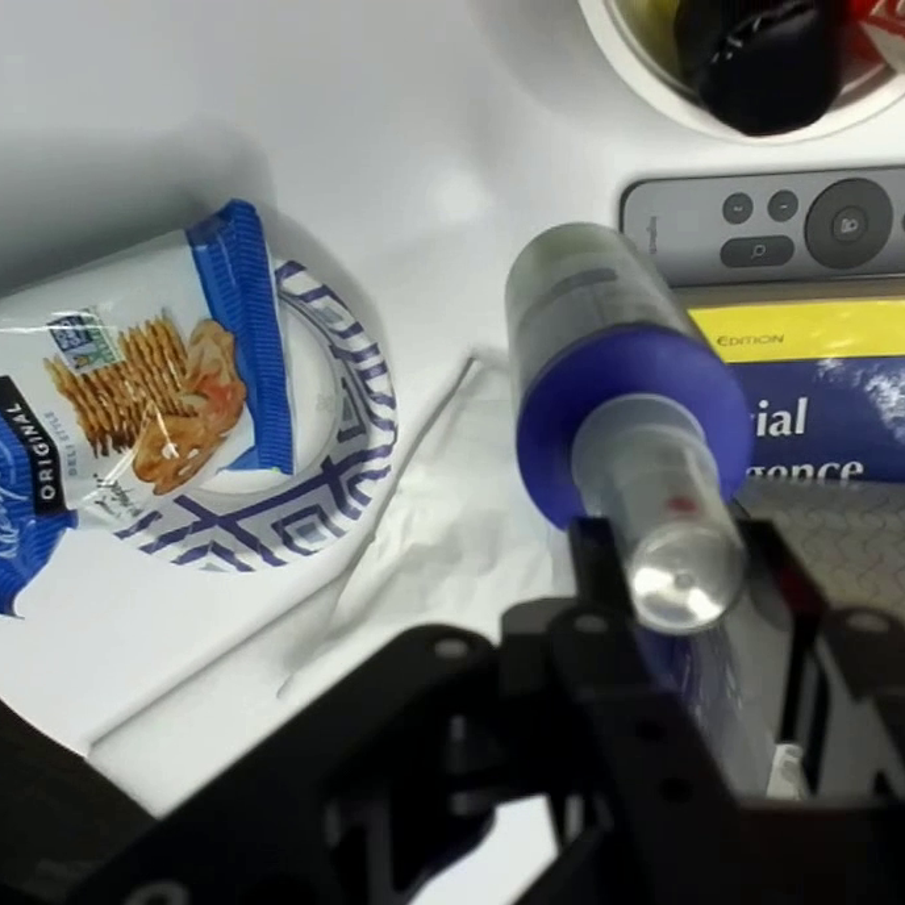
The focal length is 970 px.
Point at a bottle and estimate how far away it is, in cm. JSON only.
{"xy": [626, 362], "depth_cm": 19.8}
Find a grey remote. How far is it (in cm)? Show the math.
Location: (699, 237)
Opposite edges: (779, 173), (786, 280)
Size in the image = √((786 - 779)² + (280 - 173)²) = 107 px
True size ≈ 4.5 cm
Depth = focal length × true size / size in the image = 970 × 4.5 / 107 = 40.8 cm
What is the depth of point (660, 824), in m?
0.084
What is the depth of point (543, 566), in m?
0.445
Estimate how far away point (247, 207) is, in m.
0.361
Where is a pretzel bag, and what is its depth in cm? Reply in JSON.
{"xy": [80, 408], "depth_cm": 37.1}
